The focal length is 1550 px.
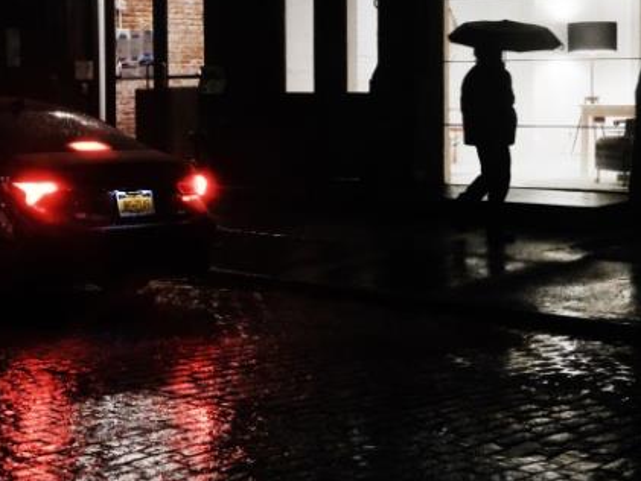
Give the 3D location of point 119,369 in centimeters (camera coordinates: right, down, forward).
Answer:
(-112, 72, 861)

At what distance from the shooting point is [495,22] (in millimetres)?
16163

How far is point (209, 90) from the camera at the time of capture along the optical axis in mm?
20070

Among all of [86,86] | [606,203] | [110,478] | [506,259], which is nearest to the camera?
[110,478]

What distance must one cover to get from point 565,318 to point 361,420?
3.11 m

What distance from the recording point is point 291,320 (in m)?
10.5

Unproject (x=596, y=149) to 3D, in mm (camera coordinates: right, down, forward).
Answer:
(3051, -1003, 17183)

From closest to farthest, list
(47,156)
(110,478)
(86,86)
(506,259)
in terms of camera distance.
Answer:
(110,478) → (47,156) → (506,259) → (86,86)

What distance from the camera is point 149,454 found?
6610 mm

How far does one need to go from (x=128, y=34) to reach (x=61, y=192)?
11.6 m

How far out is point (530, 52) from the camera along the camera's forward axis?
17170 millimetres

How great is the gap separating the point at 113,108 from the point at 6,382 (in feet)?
45.8

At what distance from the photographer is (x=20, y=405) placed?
764 cm

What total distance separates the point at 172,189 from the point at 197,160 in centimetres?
899

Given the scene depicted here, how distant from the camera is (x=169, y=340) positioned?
9.62 m

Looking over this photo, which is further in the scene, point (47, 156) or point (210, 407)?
point (47, 156)

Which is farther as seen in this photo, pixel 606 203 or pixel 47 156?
pixel 606 203

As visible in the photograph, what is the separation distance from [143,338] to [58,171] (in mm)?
1423

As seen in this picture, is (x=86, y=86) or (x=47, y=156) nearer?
(x=47, y=156)

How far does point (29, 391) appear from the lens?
7981 millimetres

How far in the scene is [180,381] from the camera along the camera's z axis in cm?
827

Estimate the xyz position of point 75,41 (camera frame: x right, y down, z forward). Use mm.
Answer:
(-3483, -2824, 21946)

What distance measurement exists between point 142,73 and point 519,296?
11455 millimetres
